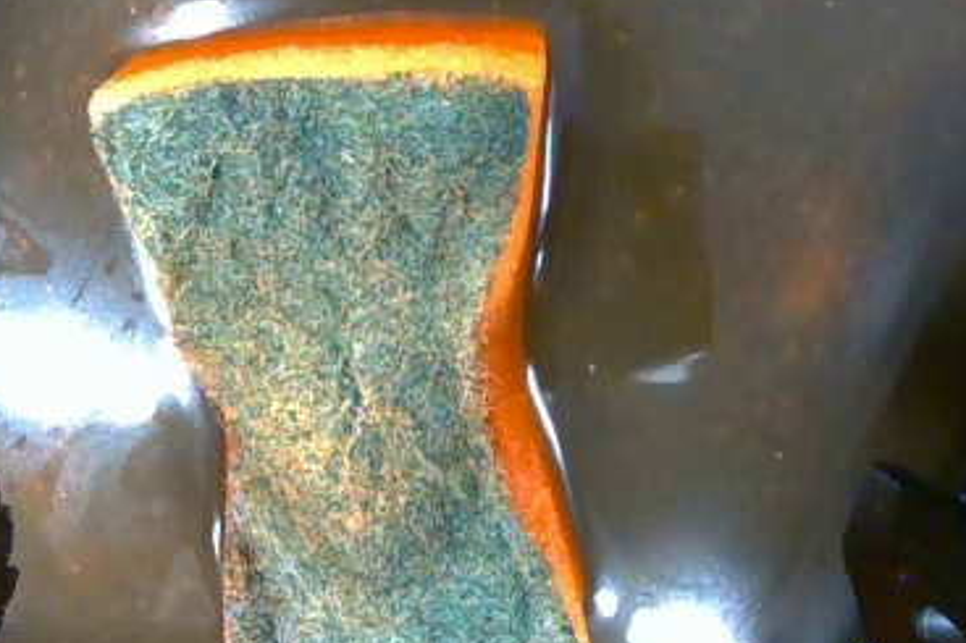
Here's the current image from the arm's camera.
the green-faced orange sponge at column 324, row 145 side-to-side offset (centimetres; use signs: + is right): -1.2
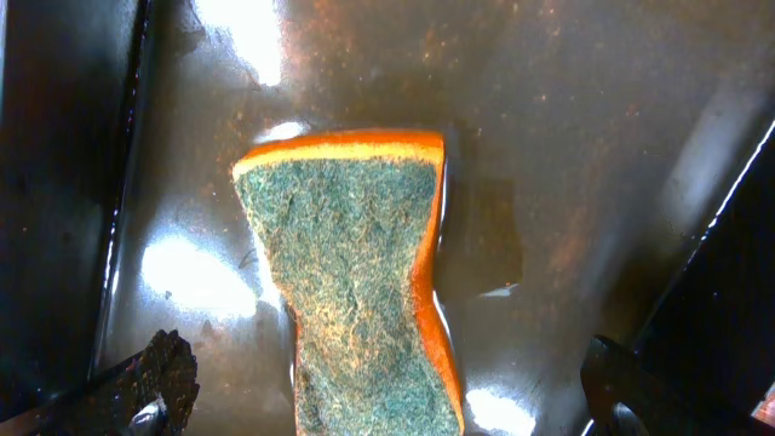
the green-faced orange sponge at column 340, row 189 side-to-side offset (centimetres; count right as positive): -1.2
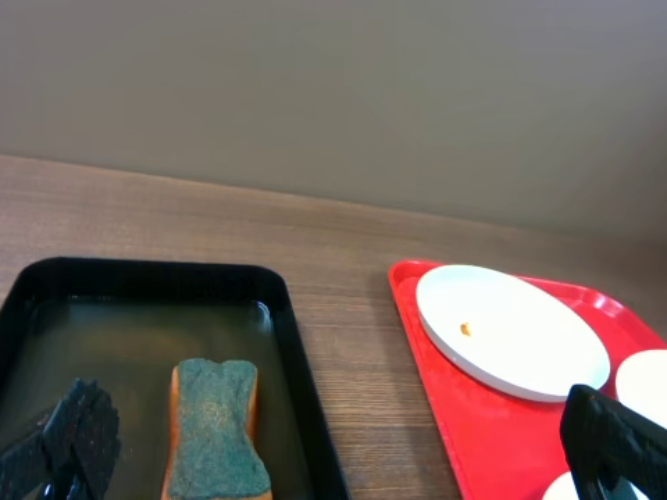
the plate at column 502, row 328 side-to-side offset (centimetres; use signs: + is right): +15.8
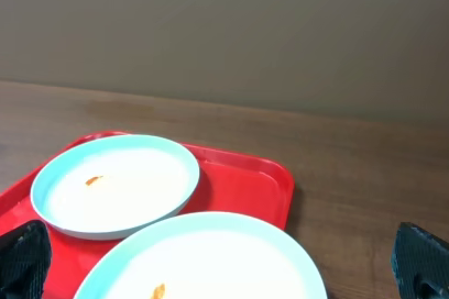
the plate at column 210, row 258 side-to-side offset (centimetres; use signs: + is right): -1.1
